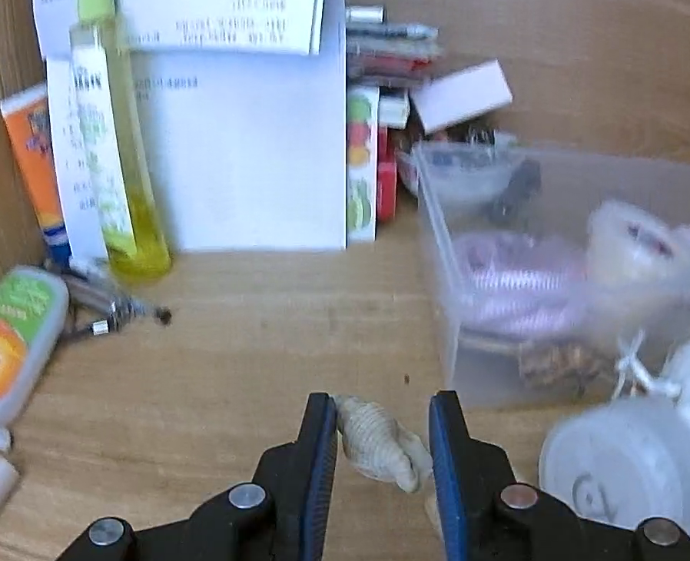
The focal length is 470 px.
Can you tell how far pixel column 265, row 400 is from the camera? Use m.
0.223 m
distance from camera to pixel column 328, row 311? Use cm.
27.8 cm
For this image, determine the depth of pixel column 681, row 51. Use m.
0.336 m
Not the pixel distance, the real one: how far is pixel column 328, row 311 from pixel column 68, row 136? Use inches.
8.7 in
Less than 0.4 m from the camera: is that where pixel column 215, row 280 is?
Yes
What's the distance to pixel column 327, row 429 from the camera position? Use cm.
10.6 cm
